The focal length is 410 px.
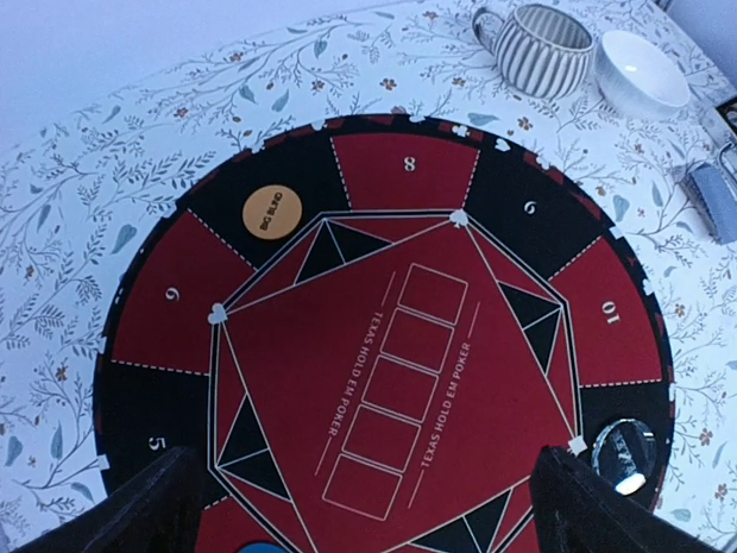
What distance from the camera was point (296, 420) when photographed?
0.27 meters

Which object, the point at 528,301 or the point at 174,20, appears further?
the point at 174,20

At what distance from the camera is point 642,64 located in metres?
0.36

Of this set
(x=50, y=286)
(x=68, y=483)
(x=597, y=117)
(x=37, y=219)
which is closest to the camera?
(x=68, y=483)

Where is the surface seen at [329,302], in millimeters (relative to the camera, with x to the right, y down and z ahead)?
(-28, 19, 294)

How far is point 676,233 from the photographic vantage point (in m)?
0.33

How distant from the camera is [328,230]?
1.030 ft

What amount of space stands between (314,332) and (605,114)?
1.266ft

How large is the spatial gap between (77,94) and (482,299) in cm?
47.8

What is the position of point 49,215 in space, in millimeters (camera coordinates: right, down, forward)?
(-320, -59, 317)

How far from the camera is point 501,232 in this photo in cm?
31.8

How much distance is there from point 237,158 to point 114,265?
0.470ft

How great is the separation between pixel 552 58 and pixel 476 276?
0.721 feet

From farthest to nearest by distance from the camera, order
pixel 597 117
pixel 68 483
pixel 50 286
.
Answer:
pixel 597 117 > pixel 50 286 > pixel 68 483

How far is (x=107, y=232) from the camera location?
0.31 metres

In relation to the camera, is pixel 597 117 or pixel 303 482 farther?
pixel 597 117

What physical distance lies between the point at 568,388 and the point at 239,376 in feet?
0.80

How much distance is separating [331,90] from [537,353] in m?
0.30

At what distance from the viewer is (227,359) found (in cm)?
27.7

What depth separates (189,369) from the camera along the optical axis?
27.4cm

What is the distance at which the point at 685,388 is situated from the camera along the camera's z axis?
10.87 inches

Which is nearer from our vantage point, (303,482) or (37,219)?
(303,482)

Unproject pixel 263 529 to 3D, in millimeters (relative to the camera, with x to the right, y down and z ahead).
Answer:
(-72, 175, 237)
